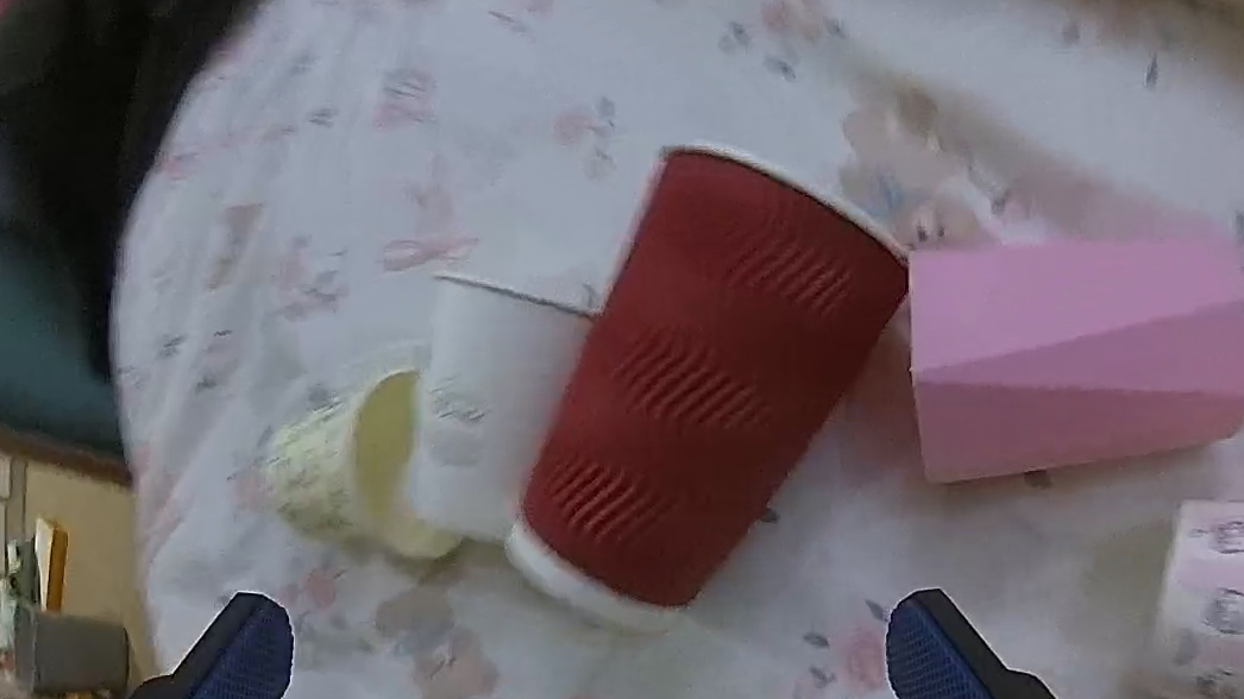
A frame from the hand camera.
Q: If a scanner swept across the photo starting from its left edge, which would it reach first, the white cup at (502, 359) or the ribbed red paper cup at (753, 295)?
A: The white cup.
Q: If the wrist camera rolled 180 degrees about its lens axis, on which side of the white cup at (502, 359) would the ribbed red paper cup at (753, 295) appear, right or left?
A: Left.
